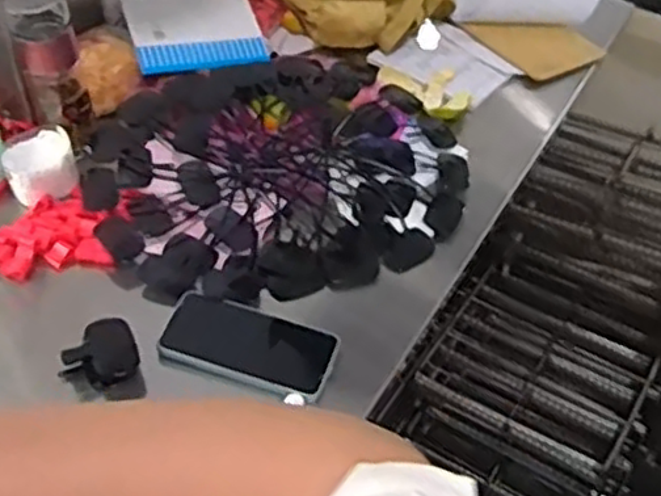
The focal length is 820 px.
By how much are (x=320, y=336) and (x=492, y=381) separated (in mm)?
602

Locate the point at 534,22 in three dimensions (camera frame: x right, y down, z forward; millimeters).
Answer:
(285, -314, 1140)

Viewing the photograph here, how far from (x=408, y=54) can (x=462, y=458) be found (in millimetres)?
639

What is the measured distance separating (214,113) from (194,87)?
0.050 metres

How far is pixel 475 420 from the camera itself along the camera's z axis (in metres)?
1.255

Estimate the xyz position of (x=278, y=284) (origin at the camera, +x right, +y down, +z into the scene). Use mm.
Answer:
(-54, 37, 855)

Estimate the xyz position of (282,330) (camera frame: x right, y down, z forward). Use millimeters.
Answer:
(-46, 78, 790)

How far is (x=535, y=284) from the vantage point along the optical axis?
1.369 m

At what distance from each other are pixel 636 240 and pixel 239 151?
618 millimetres

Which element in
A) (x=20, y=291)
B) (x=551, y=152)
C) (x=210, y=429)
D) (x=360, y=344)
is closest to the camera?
(x=210, y=429)

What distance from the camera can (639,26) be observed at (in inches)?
53.75

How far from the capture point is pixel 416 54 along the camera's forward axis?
110.9 centimetres

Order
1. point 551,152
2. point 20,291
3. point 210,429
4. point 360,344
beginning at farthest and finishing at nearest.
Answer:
point 551,152
point 20,291
point 360,344
point 210,429

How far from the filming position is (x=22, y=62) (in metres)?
0.897

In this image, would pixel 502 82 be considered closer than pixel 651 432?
Yes

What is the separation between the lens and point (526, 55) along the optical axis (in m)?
1.109

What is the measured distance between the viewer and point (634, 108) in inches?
55.94

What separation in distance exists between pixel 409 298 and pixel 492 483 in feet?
1.973

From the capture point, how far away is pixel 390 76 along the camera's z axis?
41.82 inches

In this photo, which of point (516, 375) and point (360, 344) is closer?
point (360, 344)

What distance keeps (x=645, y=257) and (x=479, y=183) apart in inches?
15.74

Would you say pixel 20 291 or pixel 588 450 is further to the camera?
pixel 588 450

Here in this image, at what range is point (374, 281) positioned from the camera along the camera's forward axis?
0.857 m
